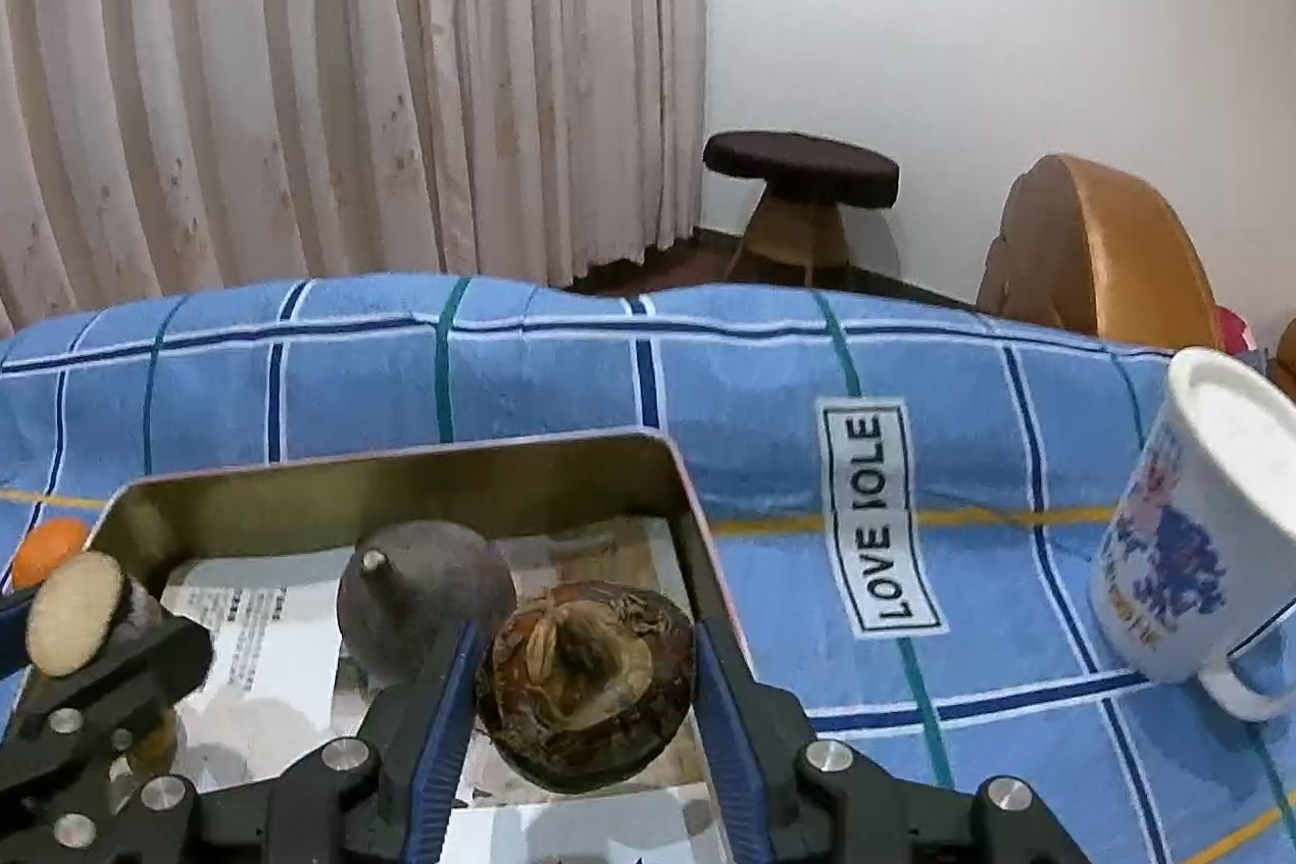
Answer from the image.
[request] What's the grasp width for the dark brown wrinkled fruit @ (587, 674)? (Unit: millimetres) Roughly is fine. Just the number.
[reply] 36
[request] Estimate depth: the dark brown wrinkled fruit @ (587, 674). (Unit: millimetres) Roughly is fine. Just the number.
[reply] 100
